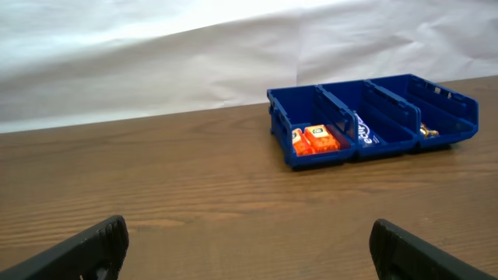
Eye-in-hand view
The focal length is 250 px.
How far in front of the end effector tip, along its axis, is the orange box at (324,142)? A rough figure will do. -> About 11 inches
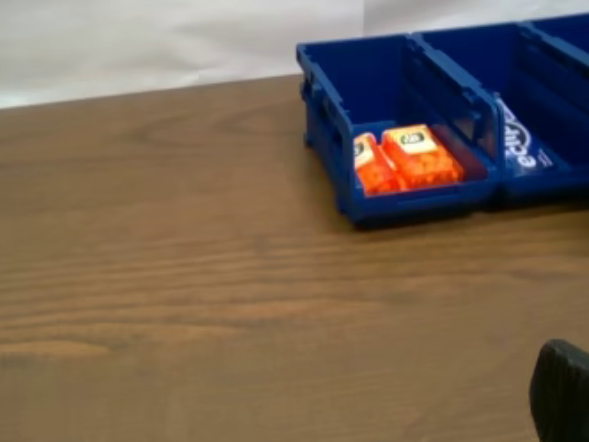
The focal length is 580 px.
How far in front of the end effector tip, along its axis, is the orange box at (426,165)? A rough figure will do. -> About 11 inches
